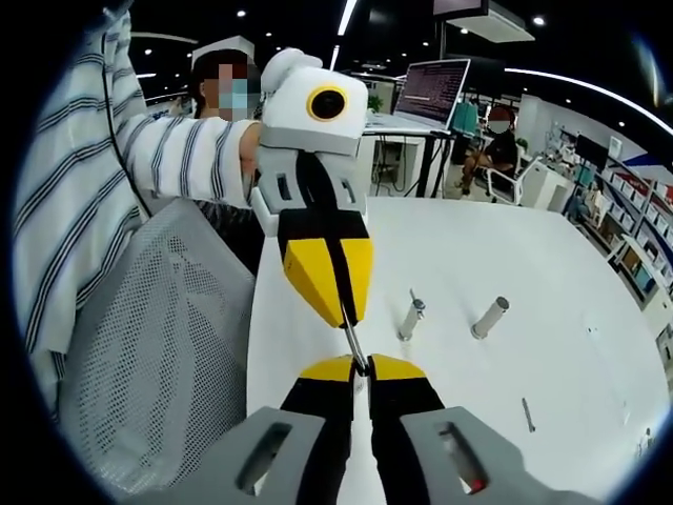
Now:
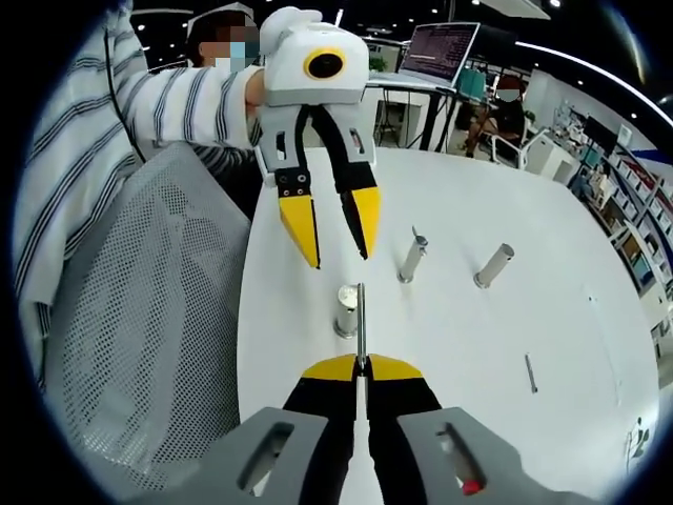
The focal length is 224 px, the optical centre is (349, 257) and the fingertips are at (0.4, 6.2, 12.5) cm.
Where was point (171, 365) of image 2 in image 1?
[184, 411]
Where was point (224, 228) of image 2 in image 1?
[230, 284]
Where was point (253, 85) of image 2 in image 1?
[247, 140]
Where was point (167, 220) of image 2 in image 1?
[174, 274]
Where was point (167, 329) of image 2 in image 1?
[179, 378]
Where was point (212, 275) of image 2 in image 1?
[221, 329]
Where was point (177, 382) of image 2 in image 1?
[189, 426]
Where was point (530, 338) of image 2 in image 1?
[527, 380]
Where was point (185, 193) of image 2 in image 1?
[191, 247]
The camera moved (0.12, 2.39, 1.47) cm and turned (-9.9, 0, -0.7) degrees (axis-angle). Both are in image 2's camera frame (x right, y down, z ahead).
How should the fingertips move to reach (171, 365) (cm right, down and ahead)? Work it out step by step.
Same point in image 1: (184, 411)
Lens distortion: too large to triangulate
Depth by eye ≈ 14.2 cm
Right of the camera ≈ -16.9 cm
Down from the camera ≈ 10.3 cm
From the fingertips = (right, down, depth) - fingertips = (-16.9, 10.3, 14.2) - (0.4, 6.2, 12.5) = (-17.3, 4.1, 1.7) cm
If I closed now, would that point be between the fingertips? no
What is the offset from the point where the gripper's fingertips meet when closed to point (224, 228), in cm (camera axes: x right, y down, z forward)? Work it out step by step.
Same point in image 1: (230, 284)
Lens distortion: too large to triangulate
Depth by eye ≈ 25.5 cm
Right of the camera ≈ -16.2 cm
Down from the camera ≈ -3.7 cm
From the fingertips = (right, down, depth) - fingertips = (-16.2, -3.7, 25.5) - (0.4, 6.2, 12.5) = (-16.6, -9.9, 13.0) cm
If I closed now, would that point be between the fingertips? no
